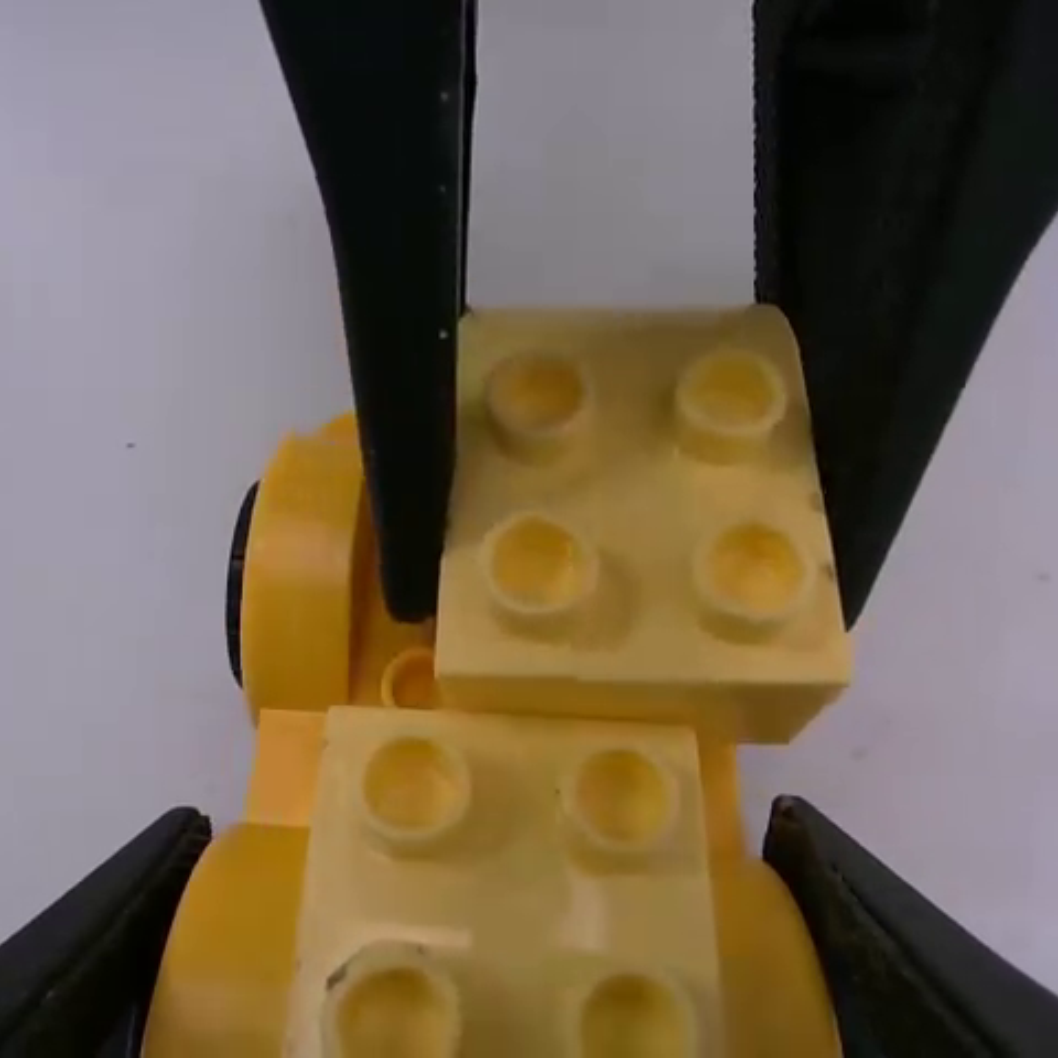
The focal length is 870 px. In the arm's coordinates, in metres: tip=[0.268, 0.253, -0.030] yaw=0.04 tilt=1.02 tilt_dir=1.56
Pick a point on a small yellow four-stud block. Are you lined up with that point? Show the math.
Small yellow four-stud block: pixel (631, 532)
Going straight down, the gripper lands at: (480, 856)
Gap right in the picture: about 0.010 m
Gap up in the picture: about 0.017 m
Picture right, in the arm's axes = (cos(yaw), sin(yaw)) = (cos(0.04), sin(0.04)) = (0.999, 0.040)
Picture up, in the arm's axes = (-sin(yaw), cos(yaw)) = (-0.040, 0.999)
Move = gap right * picture right + gap up * picture up = 0.010 * (0.999, 0.040) + 0.017 * (-0.040, 0.999) = (0.009, 0.017) m
Goal = tip + move = (0.268, 0.253) + (0.009, 0.017) = (0.277, 0.270) m
Length of the move = sqrt(0.009^2 + 0.017^2) = 0.019 m
Lined up (within 0.02 m)? 0.019 < 0.02, so yes
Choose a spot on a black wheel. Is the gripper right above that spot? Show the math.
Black wheel: pixel (234, 591)
Going straight down, the gripper lands at: (480, 856)
Gap right in the picture: about -0.026 m
Gap up in the picture: about 0.022 m
Picture right, in the arm's axes = (cos(yaw), sin(yaw)) = (cos(0.04), sin(0.04)) = (0.999, 0.040)
Picture up, in the arm's axes = (-sin(yaw), cos(yaw)) = (-0.040, 0.999)
Move = gap right * picture right + gap up * picture up = -0.026 * (0.999, 0.040) + 0.022 * (-0.040, 0.999) = (-0.027, 0.021) m
Goal = tip + move = (0.268, 0.253) + (-0.027, 0.021) = (0.241, 0.274) m
Length of the move = sqrt((-0.027)^2 + 0.021^2) = 0.034 m
Lined up (within 0.02 m)? 0.034 >= 0.02, so no
